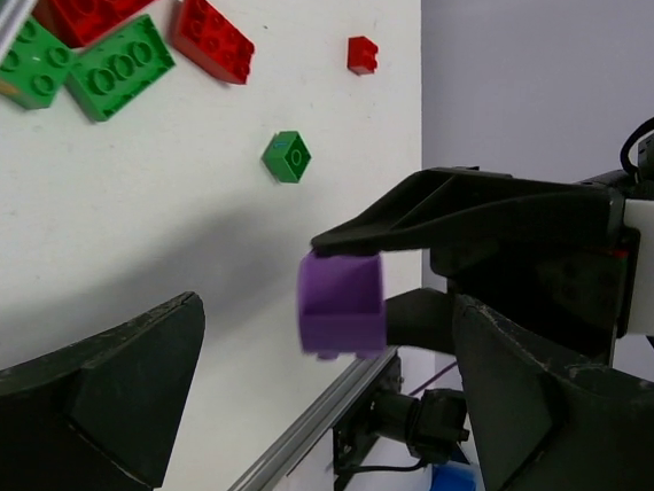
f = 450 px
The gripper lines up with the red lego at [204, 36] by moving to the left.
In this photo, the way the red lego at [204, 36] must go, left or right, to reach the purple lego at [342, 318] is right.
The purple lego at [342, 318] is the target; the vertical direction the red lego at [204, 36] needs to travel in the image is down.
